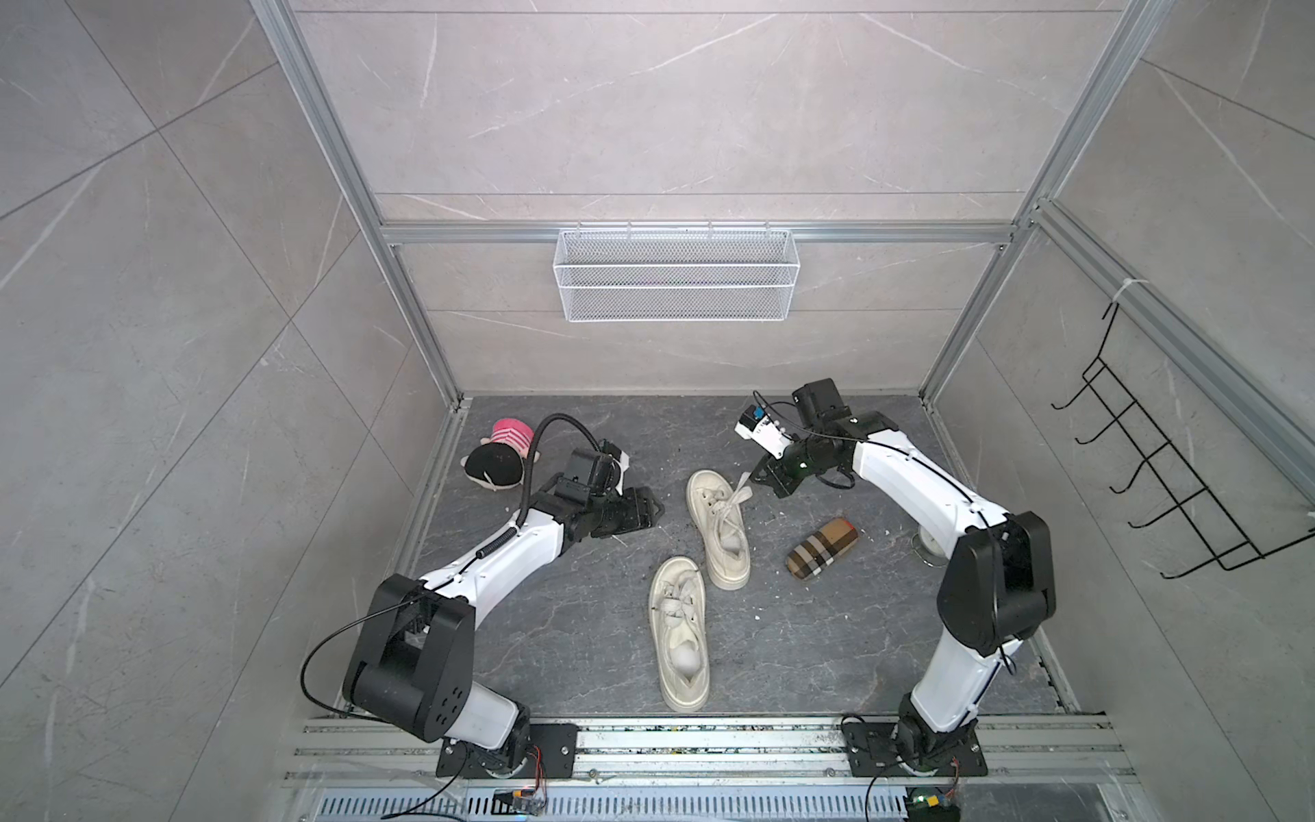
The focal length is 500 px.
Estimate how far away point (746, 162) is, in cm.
84.9
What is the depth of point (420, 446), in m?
1.15
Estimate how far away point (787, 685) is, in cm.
81.7
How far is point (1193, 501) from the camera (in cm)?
65.2
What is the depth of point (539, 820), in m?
0.70
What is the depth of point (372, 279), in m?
0.96
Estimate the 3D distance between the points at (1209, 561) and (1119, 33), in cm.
73.9
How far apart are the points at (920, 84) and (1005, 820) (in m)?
1.09
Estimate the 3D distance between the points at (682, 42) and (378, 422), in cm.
82.9
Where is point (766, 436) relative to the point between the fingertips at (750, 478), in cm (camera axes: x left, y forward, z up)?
-1.2, -8.3, 7.5
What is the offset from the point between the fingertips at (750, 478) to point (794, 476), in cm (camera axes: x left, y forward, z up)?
-5.4, -9.8, 1.1
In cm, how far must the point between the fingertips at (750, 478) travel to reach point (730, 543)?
13.0
